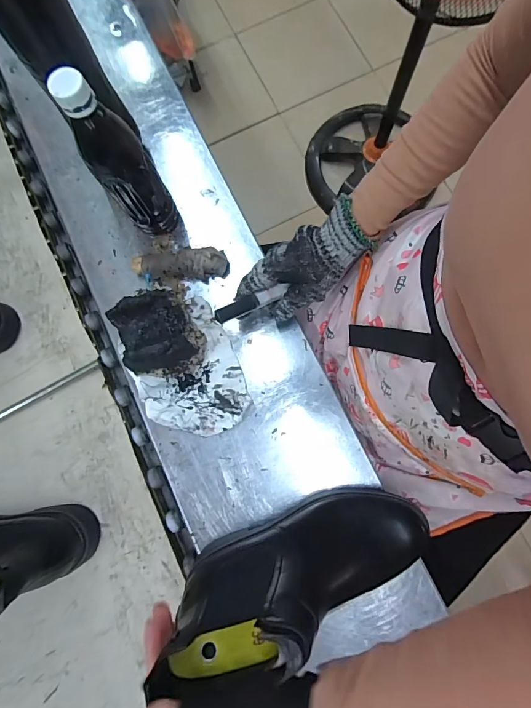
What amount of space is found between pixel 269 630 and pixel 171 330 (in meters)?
0.29

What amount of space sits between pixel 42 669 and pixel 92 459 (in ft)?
0.79

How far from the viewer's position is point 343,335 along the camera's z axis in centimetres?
46.4

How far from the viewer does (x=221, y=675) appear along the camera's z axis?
0.30 meters

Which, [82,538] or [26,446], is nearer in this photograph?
[82,538]

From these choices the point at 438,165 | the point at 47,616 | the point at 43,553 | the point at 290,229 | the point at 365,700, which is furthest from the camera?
the point at 290,229

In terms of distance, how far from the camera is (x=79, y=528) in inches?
17.77

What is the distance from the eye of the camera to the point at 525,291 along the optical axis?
171 millimetres

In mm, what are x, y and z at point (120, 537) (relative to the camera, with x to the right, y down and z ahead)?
(-180, 228, 483)

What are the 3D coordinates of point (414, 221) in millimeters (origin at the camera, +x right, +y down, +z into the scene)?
(159, -141, 380)

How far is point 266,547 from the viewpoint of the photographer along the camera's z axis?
381 millimetres

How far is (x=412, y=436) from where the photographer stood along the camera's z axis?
369 millimetres

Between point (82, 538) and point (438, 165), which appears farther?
point (82, 538)

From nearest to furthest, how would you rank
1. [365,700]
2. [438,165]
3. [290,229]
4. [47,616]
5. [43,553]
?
[365,700] → [438,165] → [43,553] → [47,616] → [290,229]

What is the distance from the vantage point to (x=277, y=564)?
13.83 inches

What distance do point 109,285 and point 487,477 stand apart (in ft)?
1.60

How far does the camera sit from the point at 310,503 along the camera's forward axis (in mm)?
426

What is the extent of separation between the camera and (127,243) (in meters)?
0.51

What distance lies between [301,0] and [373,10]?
1.000 feet

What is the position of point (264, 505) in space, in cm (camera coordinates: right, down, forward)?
(0.0, 17.9, 45.0)

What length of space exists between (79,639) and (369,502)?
38.5 cm

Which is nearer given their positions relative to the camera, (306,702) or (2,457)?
(306,702)

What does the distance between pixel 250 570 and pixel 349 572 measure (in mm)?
98
